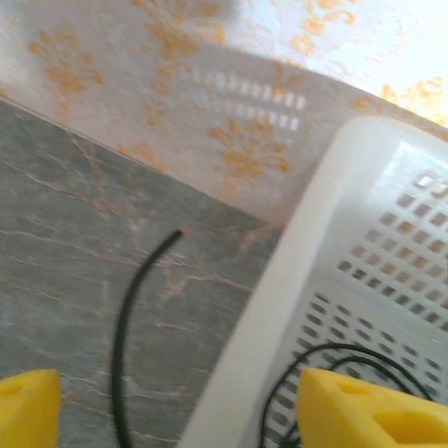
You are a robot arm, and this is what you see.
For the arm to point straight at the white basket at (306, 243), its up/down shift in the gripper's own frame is 0.9 centimeters up.
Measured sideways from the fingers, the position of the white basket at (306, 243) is 4.6 centimeters right.
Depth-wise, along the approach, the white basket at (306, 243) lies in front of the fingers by 5.9 centimeters.
